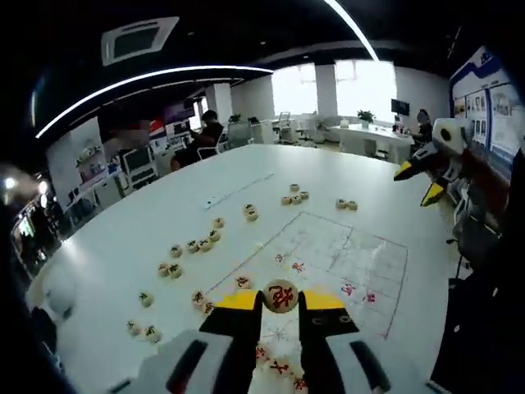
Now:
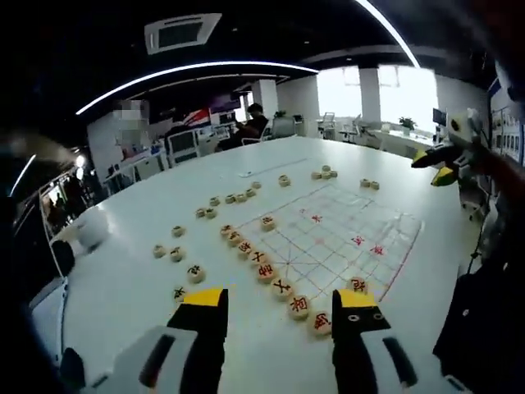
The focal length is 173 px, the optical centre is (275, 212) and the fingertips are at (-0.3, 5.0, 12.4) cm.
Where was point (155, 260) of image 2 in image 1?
[133, 340]
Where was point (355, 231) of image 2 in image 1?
[343, 277]
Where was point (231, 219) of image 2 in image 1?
[199, 279]
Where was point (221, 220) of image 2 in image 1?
[190, 281]
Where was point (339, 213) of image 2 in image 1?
[320, 254]
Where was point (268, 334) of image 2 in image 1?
out of view
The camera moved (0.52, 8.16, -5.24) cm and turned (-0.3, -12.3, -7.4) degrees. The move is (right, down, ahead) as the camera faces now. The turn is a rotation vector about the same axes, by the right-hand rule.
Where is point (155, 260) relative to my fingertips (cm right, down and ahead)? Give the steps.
Same point in image 1: (133, 340)
Lens distortion: too large to triangulate
Depth ≈ 24.0 cm
Right of the camera ≈ -20.8 cm
Down from the camera ≈ 8.3 cm
From the fingertips = (right, down, depth) - fingertips = (-20.8, 8.3, 24.0) - (-0.3, 5.0, 12.4) = (-20.5, 3.3, 11.6) cm
Between the fingers? no
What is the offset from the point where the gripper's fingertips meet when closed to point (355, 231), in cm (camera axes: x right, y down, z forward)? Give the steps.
Same point in image 1: (343, 277)
Lens distortion: too large to triangulate
Depth ≈ 26.0 cm
Right of the camera ≈ 13.1 cm
Down from the camera ≈ 3.2 cm
From the fingertips = (right, down, depth) - fingertips = (13.1, 3.2, 26.0) - (-0.3, 5.0, 12.4) = (13.4, -1.8, 13.6) cm
Between the fingers? no
